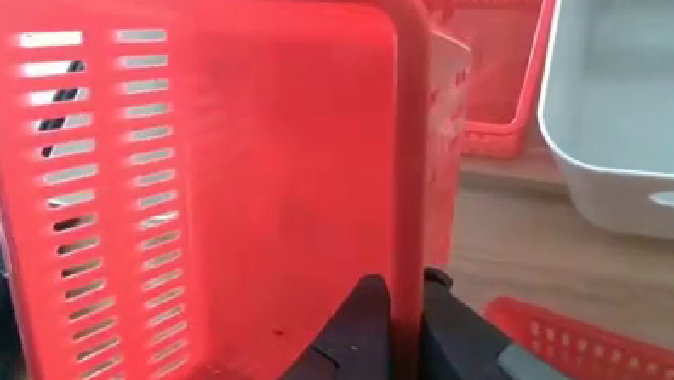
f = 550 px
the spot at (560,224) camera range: 31 centimeters.
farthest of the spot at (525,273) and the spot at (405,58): The spot at (525,273).
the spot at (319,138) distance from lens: 16 centimeters.
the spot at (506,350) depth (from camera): 7 centimeters.
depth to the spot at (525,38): 37 centimeters.
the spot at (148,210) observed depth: 17 centimeters.
